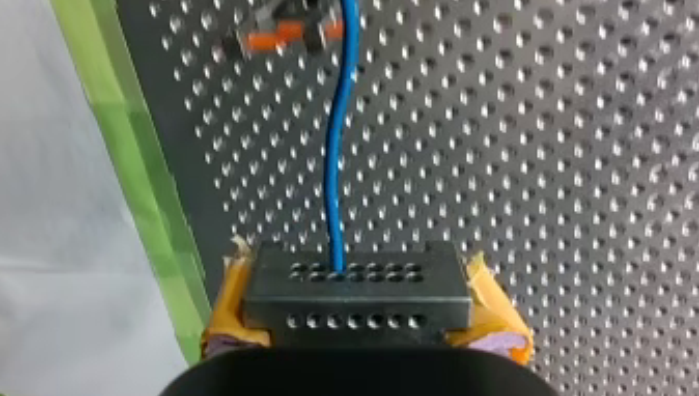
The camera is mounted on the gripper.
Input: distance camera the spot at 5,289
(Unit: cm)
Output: 55.6
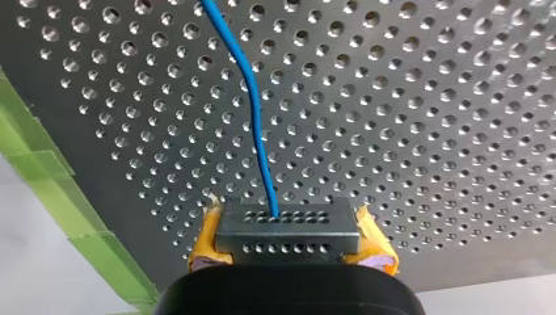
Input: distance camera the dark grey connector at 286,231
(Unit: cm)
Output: 11.4
